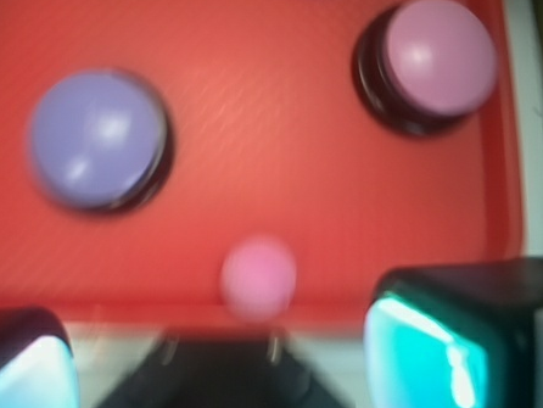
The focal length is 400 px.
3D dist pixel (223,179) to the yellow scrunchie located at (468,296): Yellow scrunchie not visible.
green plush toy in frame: No.
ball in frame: Yes.
